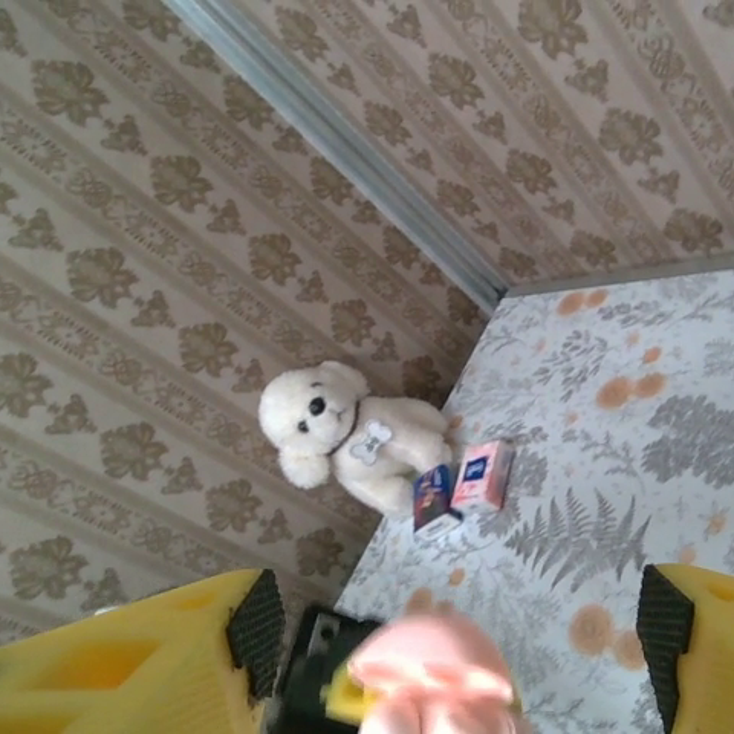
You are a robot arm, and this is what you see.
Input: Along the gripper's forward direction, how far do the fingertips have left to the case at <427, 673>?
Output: Counting only the direction the gripper points, the case at <427, 673> is ahead of the jaw tips by 3.4 centimeters.
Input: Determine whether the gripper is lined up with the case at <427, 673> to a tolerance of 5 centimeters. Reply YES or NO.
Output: NO
